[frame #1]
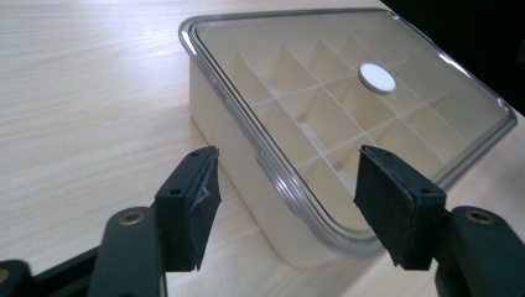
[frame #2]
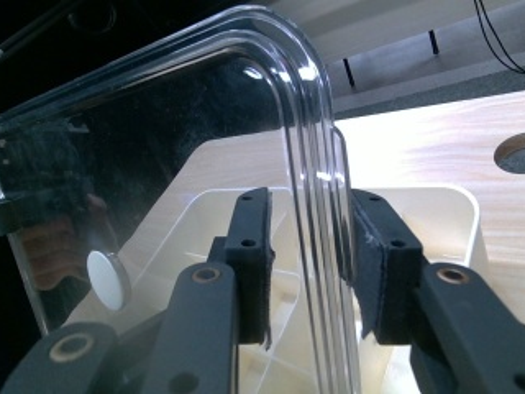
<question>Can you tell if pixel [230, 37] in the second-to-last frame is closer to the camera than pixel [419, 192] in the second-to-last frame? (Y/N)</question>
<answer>N</answer>
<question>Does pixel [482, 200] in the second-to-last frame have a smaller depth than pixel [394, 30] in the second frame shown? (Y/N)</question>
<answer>Y</answer>
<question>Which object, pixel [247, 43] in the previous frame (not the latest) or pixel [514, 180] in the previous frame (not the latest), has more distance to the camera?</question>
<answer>pixel [514, 180] in the previous frame (not the latest)</answer>
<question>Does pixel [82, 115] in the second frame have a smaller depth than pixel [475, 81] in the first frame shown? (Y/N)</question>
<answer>Y</answer>
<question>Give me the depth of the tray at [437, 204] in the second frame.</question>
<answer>23.0 centimeters</answer>
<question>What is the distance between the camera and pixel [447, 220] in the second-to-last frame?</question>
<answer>6.7 centimeters</answer>
